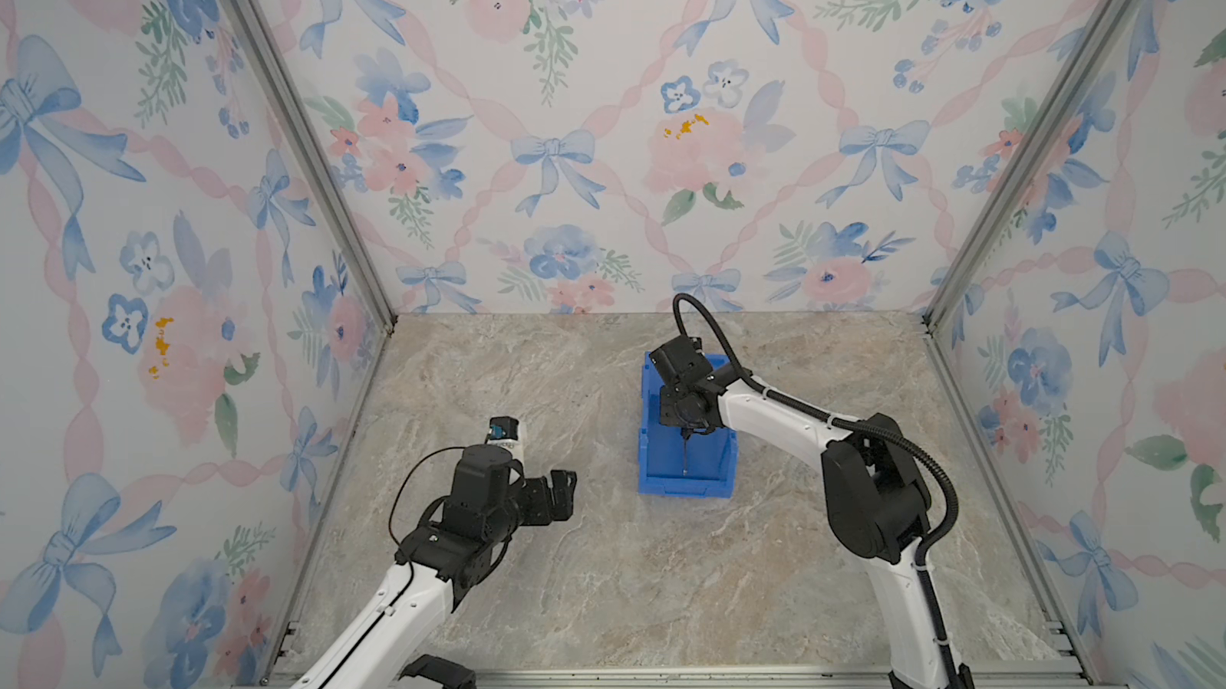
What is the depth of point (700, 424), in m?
0.92
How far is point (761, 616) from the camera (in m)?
0.85
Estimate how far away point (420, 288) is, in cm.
120.5
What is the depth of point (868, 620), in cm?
84.4
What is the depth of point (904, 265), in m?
1.16
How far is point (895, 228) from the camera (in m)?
1.09
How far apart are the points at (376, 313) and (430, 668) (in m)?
0.78
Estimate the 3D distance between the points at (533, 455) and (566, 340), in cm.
27.7
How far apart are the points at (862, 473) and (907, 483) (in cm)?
5.8
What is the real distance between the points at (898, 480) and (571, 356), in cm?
70.4
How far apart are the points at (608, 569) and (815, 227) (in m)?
0.73
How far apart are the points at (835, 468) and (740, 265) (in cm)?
67.6
